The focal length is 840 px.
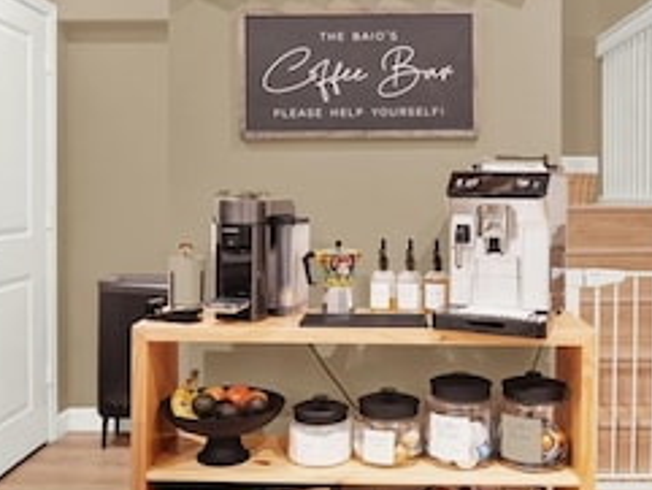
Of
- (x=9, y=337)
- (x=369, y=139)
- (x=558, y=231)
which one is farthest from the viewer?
(x=9, y=337)

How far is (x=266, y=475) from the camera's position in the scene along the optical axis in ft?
6.72

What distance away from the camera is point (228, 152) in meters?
2.36

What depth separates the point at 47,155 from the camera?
398cm

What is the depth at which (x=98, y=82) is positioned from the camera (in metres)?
4.15

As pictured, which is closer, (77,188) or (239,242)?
(239,242)

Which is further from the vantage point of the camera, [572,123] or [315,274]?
[572,123]

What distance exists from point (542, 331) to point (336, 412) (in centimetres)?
54

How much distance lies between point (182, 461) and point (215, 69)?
3.43 feet

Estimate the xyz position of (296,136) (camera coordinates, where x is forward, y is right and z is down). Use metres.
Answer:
(2.33, -0.08, -0.31)

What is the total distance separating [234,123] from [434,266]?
69 cm

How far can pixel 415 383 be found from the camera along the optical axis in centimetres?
237

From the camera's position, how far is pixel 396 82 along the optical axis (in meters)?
2.29

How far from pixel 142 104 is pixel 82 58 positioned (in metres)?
0.37

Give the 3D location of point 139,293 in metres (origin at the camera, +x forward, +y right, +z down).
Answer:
(3.83, -0.83, 0.21)

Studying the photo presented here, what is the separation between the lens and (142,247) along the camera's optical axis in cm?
423

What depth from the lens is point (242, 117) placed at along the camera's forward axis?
2.34 metres

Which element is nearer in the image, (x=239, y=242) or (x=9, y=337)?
(x=239, y=242)

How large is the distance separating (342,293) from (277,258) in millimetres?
184

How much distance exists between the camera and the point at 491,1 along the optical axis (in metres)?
2.27

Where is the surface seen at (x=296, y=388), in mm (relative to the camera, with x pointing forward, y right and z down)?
(2401, -79, 395)

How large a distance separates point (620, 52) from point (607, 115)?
16.4 inches

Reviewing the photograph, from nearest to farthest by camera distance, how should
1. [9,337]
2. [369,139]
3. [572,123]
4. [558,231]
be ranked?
[558,231] < [369,139] < [9,337] < [572,123]
